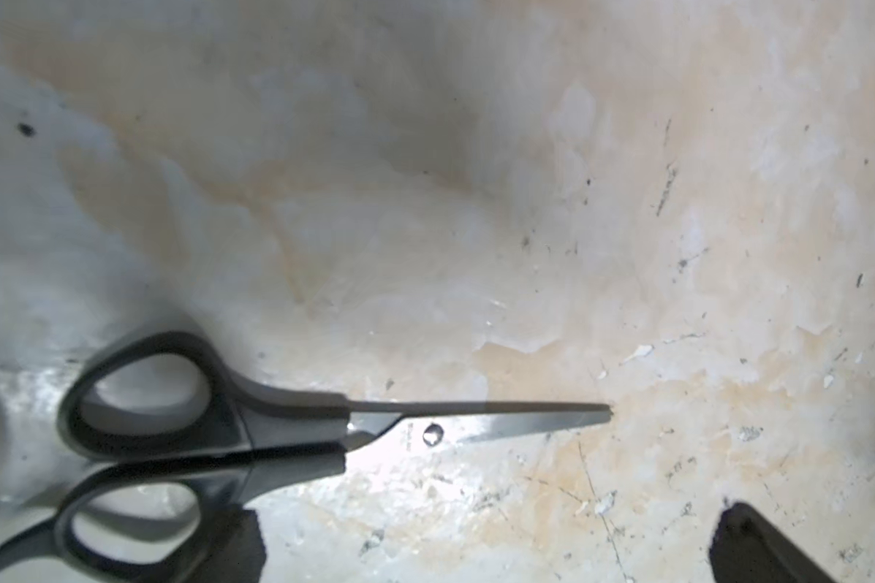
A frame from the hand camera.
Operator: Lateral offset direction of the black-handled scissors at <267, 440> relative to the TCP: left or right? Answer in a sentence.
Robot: In this image, the black-handled scissors at <267, 440> sits on the gripper's left.
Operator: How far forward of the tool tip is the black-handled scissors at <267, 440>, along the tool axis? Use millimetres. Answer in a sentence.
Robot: The fingertips would come level with the black-handled scissors at <267, 440> after a forward move of 25 millimetres.
